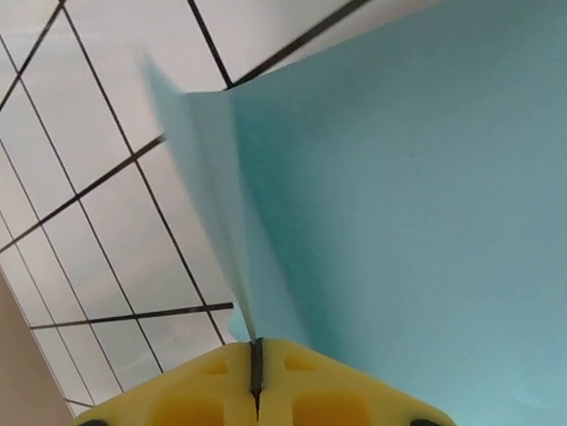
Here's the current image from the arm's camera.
The distance from the camera to the spot at pixel (27, 171) is 40cm.
Comparing how far the spot at pixel (443, 285) and the spot at pixel (555, 11) are from the camera, the nearer is the spot at pixel (555, 11).
The camera is separated from the spot at pixel (140, 321) by 36cm.
